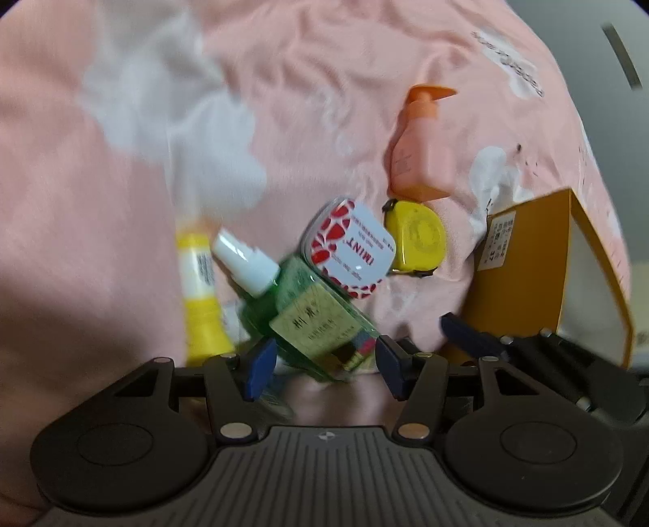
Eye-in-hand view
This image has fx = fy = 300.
Looking at this photo, is pixel (172,382) or pixel (437,68) farther from where the picture was taken?

I'd go with pixel (437,68).

Judging from the image, how far is pixel (560,110) from pixel (437,68)?

That's roughly 405 mm.

Work out how far pixel (213,206) is from the camera's viewpoint.

145 mm from the camera.

